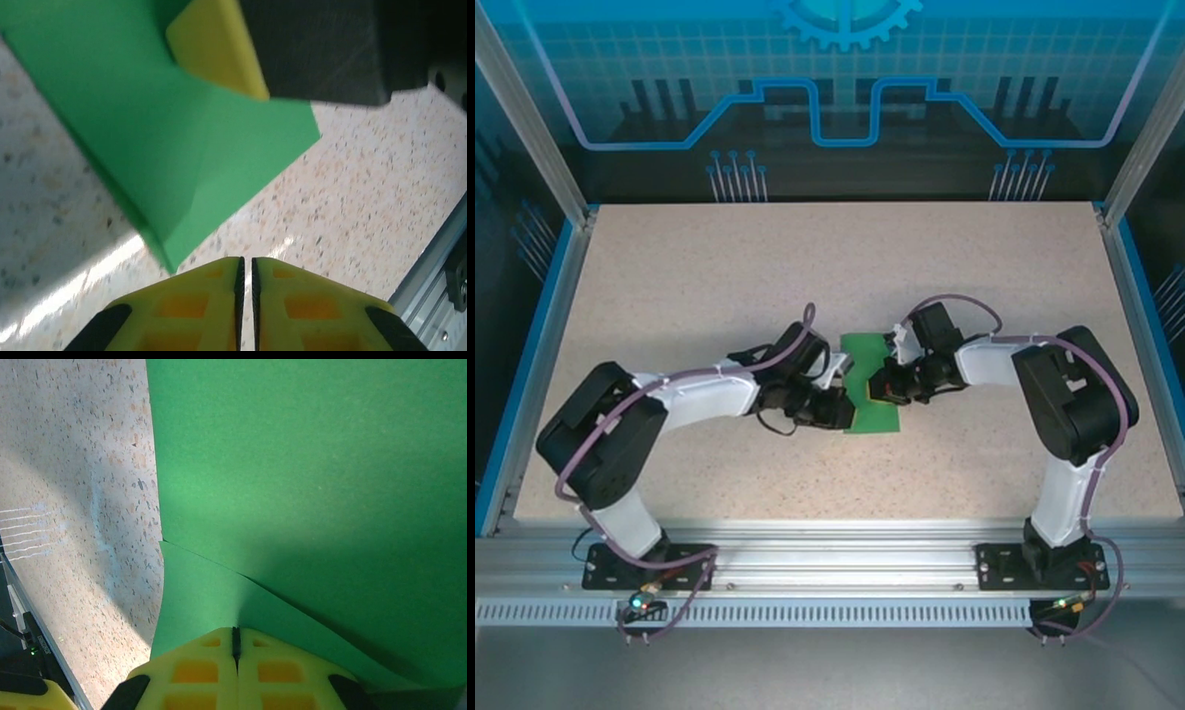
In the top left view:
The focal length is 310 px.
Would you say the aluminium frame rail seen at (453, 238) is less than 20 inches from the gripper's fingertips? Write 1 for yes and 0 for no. 1
